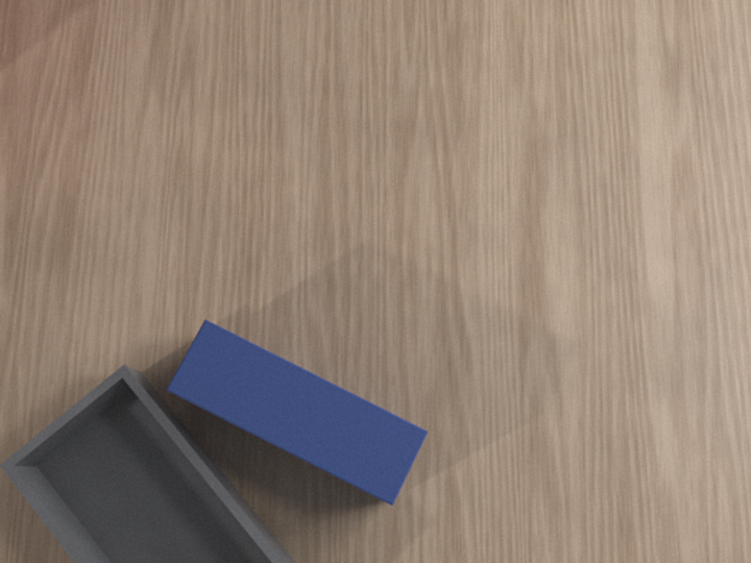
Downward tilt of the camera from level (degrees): 78
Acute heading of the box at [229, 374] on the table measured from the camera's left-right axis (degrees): 26
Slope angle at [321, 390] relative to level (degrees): 0
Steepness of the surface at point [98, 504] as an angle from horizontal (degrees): 0
